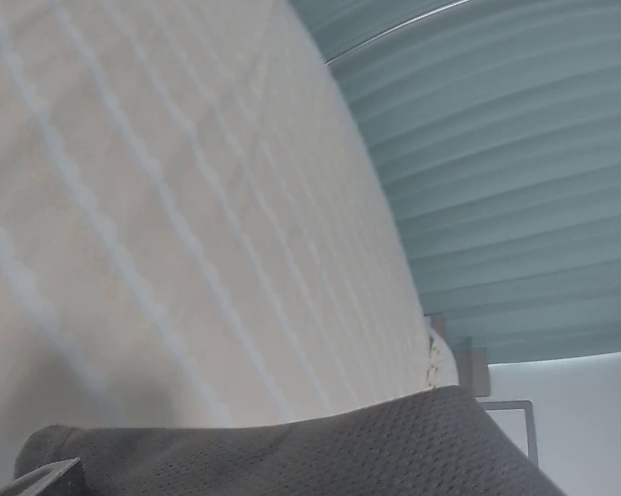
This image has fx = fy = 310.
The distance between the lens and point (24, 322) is 13cm.
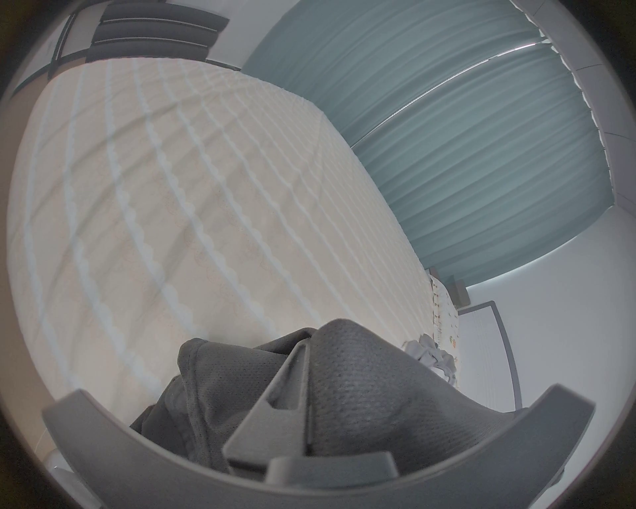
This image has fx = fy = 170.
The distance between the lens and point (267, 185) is 33cm.
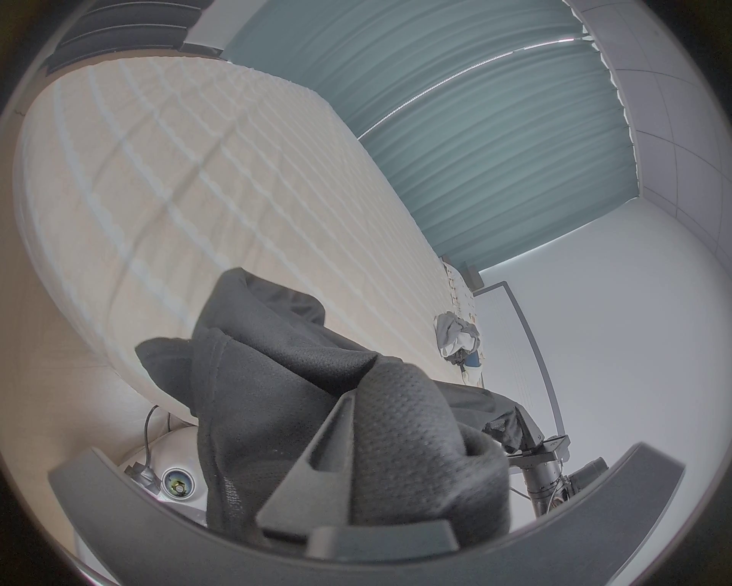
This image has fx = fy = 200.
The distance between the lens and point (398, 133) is 125cm.
